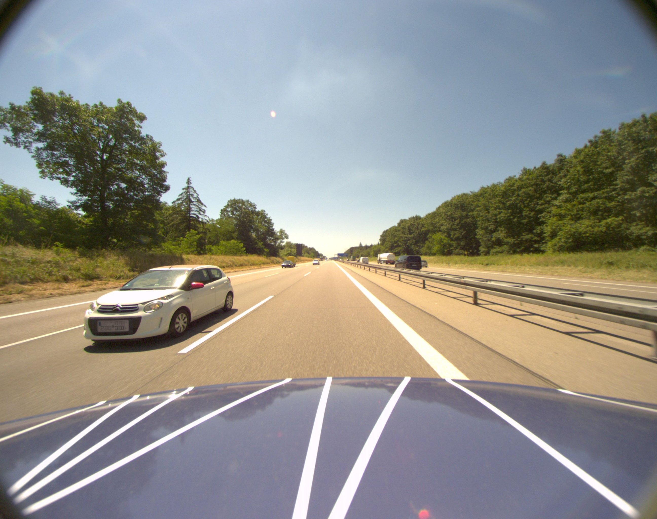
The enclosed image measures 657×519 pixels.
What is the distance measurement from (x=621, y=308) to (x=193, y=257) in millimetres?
35820

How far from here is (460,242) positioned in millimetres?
66345

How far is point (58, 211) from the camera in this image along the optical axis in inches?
696

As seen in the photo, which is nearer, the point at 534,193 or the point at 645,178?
the point at 645,178

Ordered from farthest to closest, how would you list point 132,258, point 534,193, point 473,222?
point 473,222 → point 534,193 → point 132,258

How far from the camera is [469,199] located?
211 ft

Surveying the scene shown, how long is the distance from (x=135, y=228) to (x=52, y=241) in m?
6.40

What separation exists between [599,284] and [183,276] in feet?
79.7

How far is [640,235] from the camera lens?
1050 inches

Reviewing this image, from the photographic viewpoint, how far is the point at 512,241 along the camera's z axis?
4506 centimetres

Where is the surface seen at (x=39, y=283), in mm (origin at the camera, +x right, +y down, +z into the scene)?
(-15828, 1185, 12564)

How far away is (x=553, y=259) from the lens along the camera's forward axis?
27.1 metres

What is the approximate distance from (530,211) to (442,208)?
1423 inches

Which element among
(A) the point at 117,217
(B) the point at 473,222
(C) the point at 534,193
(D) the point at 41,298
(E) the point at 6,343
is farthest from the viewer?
(B) the point at 473,222

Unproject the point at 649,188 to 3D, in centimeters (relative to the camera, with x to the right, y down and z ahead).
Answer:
(3628, -837, 2620)

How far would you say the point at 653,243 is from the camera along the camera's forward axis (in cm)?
2734

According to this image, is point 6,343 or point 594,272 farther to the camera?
point 594,272

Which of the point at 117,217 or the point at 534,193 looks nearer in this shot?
the point at 117,217

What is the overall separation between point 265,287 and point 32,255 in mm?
13878

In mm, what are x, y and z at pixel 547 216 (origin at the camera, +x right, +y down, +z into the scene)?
(37312, -7751, 39490)

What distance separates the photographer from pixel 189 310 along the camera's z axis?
201 inches

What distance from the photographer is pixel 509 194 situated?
153 ft

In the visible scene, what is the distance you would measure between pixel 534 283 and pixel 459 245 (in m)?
58.0
